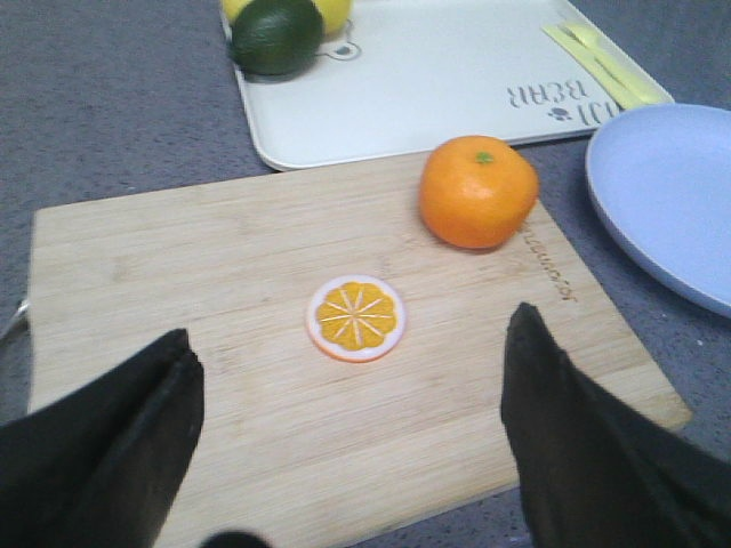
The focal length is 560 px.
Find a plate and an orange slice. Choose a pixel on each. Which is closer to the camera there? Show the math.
Plate: at (658, 160), depth: about 46.2 cm
Orange slice: at (356, 313), depth: about 32.0 cm
Compare the depths: 32.0 < 46.2
Answer: orange slice
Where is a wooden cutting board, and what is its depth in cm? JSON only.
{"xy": [323, 451], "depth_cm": 27.0}
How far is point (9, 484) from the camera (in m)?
0.06
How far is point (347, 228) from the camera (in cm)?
36.8
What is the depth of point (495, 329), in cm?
32.6
